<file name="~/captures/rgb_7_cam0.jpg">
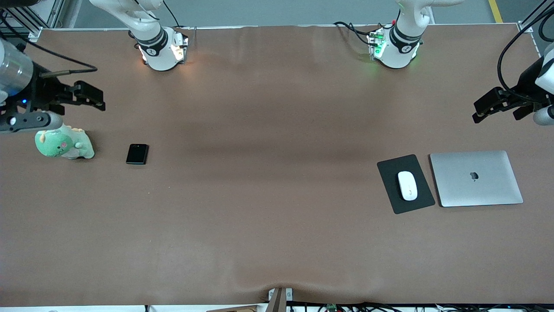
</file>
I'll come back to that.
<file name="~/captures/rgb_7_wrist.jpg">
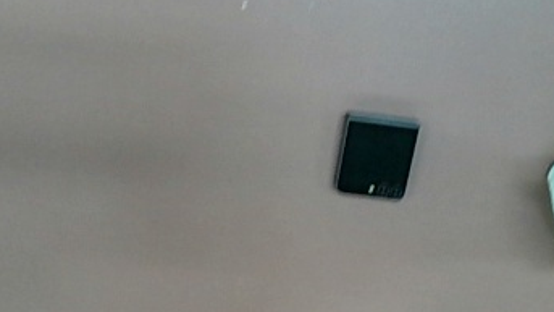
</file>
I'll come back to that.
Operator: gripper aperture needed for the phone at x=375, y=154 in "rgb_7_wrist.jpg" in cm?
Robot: 7.6
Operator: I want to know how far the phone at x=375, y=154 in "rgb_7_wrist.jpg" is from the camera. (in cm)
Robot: 63.5
